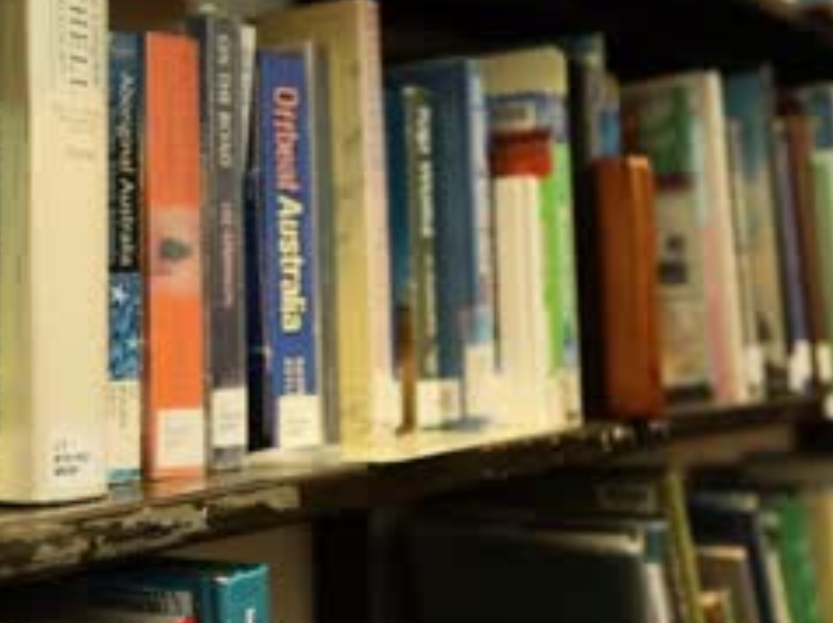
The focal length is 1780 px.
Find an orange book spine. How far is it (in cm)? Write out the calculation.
Position in the image: (173, 260)
Edge pixels: (173, 36), (173, 477)
Apparent size = 477 - 36 = 441 px
Physical size ≈ 18.3 cm
Distance = focal length · physical size / apparent size = 1780 · 18.3 / 441 = 73.9 cm
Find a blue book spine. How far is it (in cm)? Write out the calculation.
Position in the image: (225, 229)
Edge pixels: (218, 15), (229, 467)
Apparent size = √((229 - 218)² + (467 - 15)²) = 452 px
Physical size ≈ 19.5 cm
Distance = focal length · physical size / apparent size = 1780 · 19.5 / 452 = 76.8 cm
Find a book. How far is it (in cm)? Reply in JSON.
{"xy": [43, 162], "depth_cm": 68.2}
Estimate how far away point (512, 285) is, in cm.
92.0
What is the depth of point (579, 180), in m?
0.977
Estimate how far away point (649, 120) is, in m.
1.133
